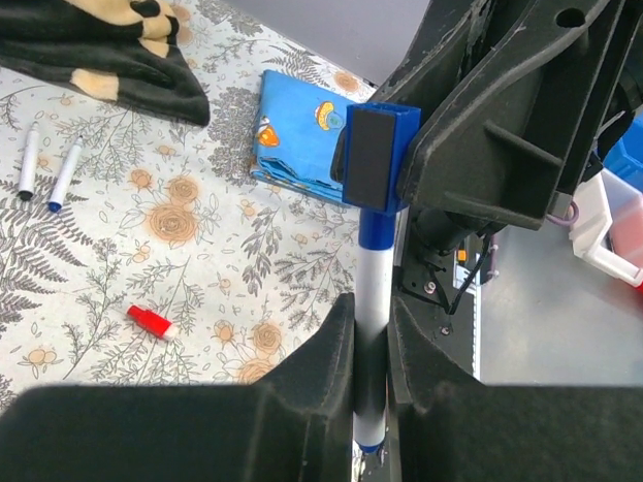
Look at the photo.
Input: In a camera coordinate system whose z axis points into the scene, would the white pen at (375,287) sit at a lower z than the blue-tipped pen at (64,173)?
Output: yes
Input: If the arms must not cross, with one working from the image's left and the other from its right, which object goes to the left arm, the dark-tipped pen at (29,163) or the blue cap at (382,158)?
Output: the dark-tipped pen
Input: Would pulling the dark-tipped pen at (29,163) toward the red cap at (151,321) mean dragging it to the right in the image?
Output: yes
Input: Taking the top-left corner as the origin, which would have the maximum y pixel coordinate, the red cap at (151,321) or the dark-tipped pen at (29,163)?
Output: the red cap
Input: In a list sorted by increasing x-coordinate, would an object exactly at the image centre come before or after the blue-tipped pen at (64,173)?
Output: after
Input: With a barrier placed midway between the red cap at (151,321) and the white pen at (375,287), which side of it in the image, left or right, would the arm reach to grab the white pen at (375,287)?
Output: right
